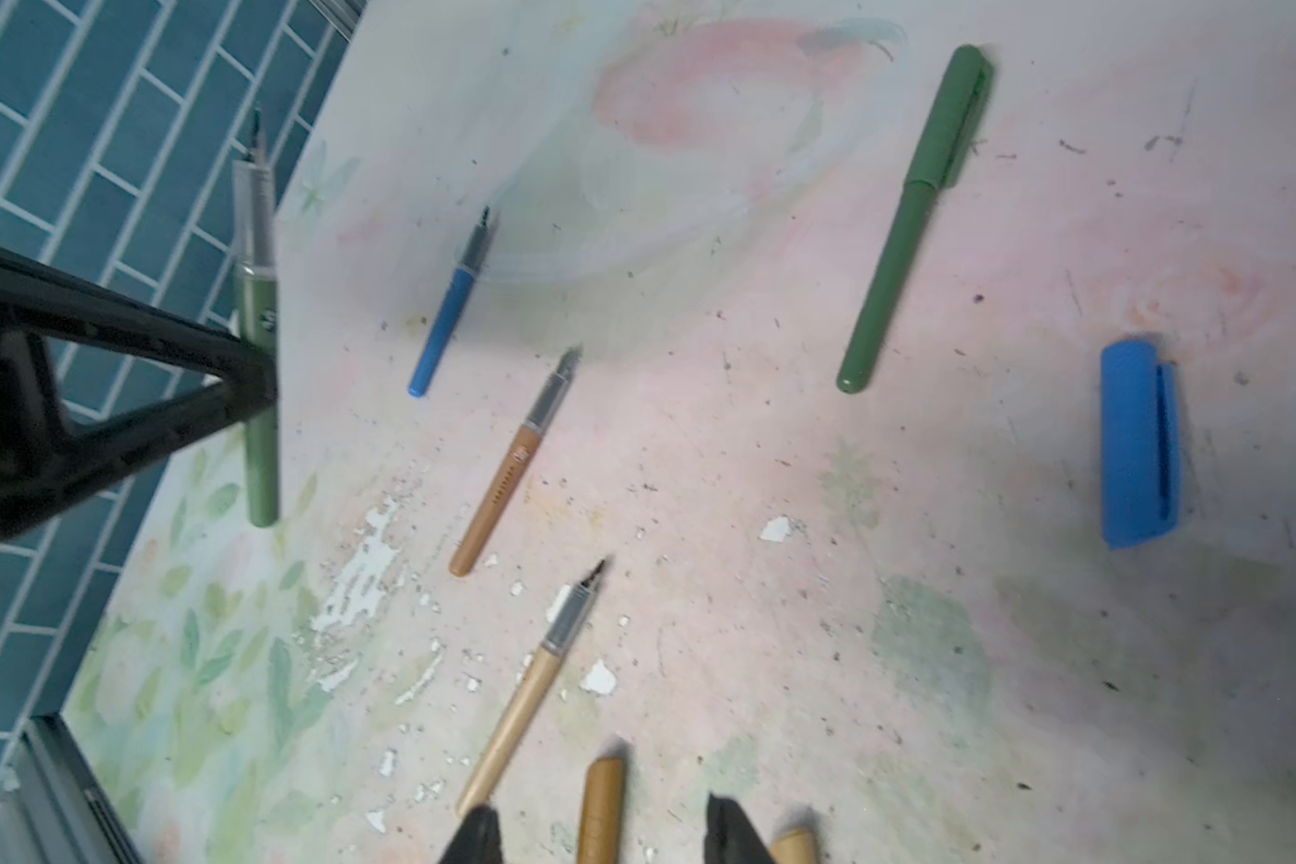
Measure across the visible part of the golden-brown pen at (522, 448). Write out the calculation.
Actual size ≈ 12.9 cm
Edge pixels: (455, 576), (577, 346)
Size in the image = sqrt((577 - 455)^2 + (576 - 346)^2) = 260 px
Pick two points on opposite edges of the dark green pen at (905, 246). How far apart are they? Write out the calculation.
Actual size ≈ 13.7 cm
Edge pixels: (851, 393), (978, 49)
Size in the image = sqrt((978 - 851)^2 + (393 - 49)^2) = 367 px
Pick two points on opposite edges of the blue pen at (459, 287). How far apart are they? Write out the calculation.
Actual size ≈ 11.7 cm
Edge pixels: (414, 395), (489, 219)
Size in the image = sqrt((489 - 414)^2 + (395 - 219)^2) = 191 px
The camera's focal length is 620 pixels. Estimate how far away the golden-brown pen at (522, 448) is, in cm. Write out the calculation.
Depth = focal length * actual size / size in the image = 620 * 12.9 / 260 = 30.8 cm
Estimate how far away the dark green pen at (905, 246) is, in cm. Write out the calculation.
Depth = focal length * actual size / size in the image = 620 * 13.7 / 367 = 23.1 cm
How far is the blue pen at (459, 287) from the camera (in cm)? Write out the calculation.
Depth = focal length * actual size / size in the image = 620 * 11.7 / 191 = 38.0 cm
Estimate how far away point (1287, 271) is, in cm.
18.2
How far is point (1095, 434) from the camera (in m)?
0.195
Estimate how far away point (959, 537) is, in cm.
20.7
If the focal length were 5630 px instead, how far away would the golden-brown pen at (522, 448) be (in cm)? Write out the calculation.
Depth = focal length * actual size / size in the image = 5630 * 12.9 / 260 = 279.3 cm
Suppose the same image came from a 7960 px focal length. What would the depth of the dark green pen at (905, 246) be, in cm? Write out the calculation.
Depth = focal length * actual size / size in the image = 7960 * 13.7 / 367 = 297.1 cm
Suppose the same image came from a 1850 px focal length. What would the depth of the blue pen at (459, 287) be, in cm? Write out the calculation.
Depth = focal length * actual size / size in the image = 1850 * 11.7 / 191 = 113.3 cm
